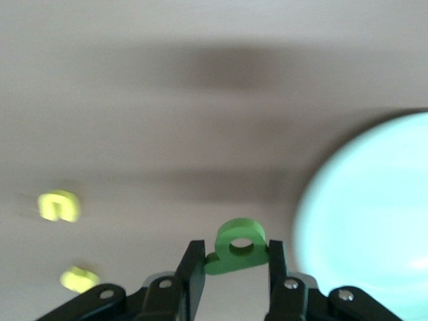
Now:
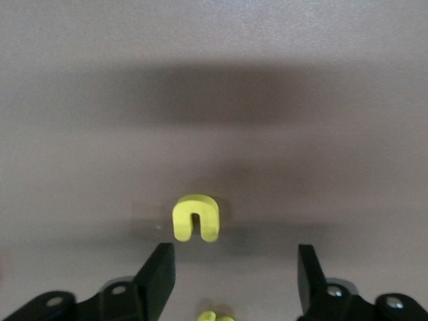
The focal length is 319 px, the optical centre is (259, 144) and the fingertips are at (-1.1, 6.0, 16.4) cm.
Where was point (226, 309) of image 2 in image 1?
[86, 264]
